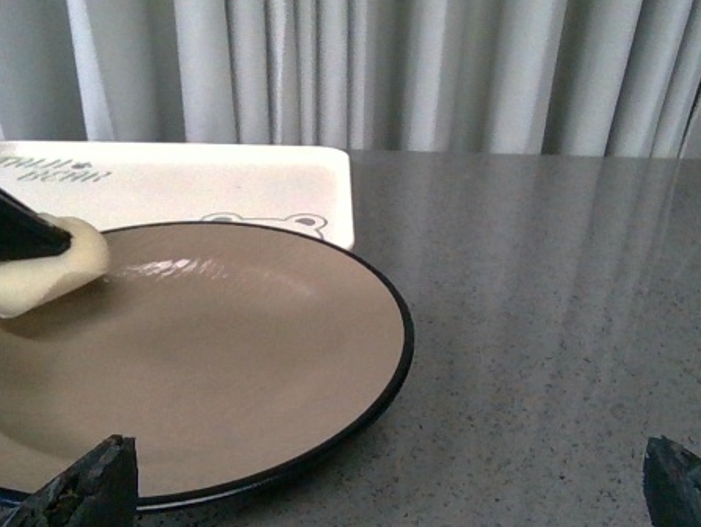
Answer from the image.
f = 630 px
Prompt: What's the distance from my viewpoint to the surface at (228, 392) in inches?
Response: 11.6 inches

Prompt: Which is closest to the camera between the surface at (395, 300) and the surface at (88, 210)?
Response: the surface at (395, 300)

Prompt: Tell me the distance between the camera and the surface at (13, 501). Measure in inches.
Response: 7.1 inches

Prompt: Depth of the surface at (585, 102) from the viewer in inches?
Response: 28.2 inches

Prompt: What's farther from the viewpoint: the surface at (574, 435) or the surface at (173, 466)?
Response: the surface at (574, 435)

